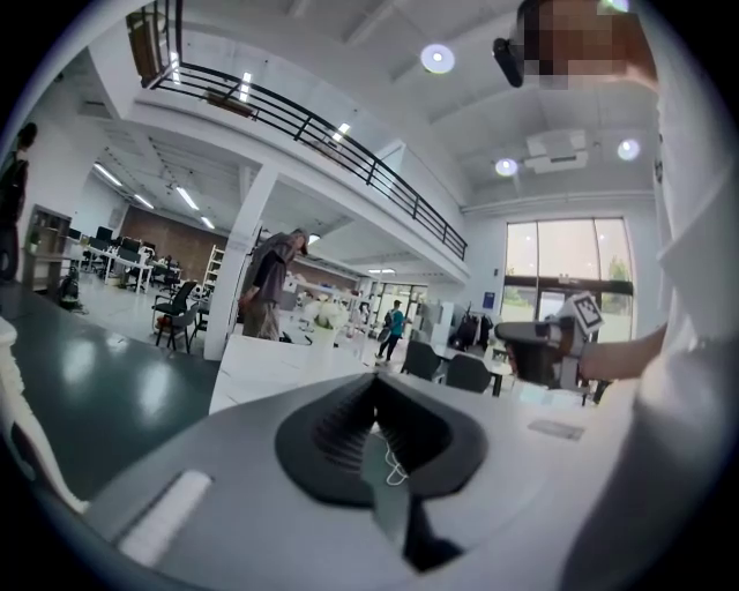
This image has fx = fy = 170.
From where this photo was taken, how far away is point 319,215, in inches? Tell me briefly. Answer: Along the camera's viewing axis, point 319,215 is 128.7 in out.
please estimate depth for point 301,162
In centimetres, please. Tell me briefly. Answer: Looking through the camera, point 301,162 is about 186.8 cm away.
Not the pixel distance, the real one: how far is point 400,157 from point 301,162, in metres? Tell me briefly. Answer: Taking depth into account, point 400,157 and point 301,162 are 2.679 m apart.
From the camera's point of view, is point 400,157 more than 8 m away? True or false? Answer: False
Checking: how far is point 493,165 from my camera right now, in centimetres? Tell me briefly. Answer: The depth of point 493,165 is 384.0 cm.
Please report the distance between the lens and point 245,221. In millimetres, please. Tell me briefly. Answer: Along the camera's viewing axis, point 245,221 is 1596 mm out.
